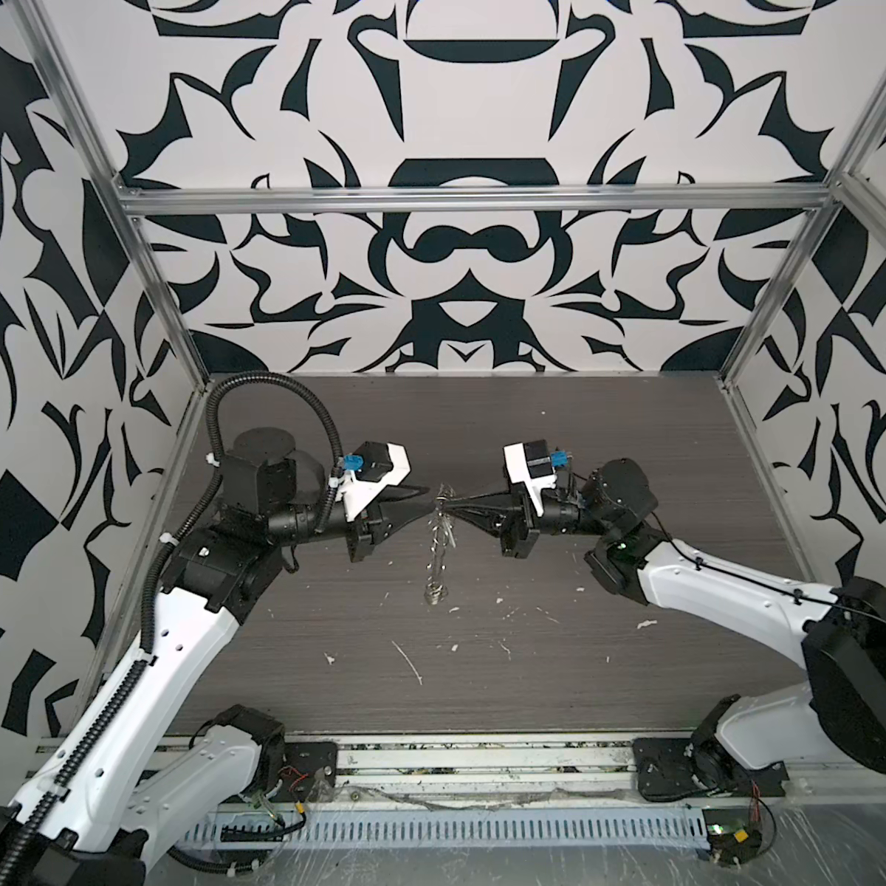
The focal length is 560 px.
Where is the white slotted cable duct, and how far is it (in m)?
(583, 822), 0.725 m
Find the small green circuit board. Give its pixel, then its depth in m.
(733, 836), 0.716 m
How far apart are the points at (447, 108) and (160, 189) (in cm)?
50.8
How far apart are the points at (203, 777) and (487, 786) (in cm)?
37.6
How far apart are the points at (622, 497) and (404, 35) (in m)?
0.691
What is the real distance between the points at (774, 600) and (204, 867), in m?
0.729
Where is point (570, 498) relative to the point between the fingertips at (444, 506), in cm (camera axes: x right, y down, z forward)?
14.3, -1.2, -1.4
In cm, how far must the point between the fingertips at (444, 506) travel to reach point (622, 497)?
19.8
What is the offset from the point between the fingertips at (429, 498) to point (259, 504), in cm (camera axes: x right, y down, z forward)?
-15.4, -0.9, -12.8
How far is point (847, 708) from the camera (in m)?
0.443
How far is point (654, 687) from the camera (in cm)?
83.2
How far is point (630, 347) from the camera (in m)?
1.236
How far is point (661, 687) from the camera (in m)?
0.832
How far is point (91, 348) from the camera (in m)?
0.904
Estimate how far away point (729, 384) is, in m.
1.271
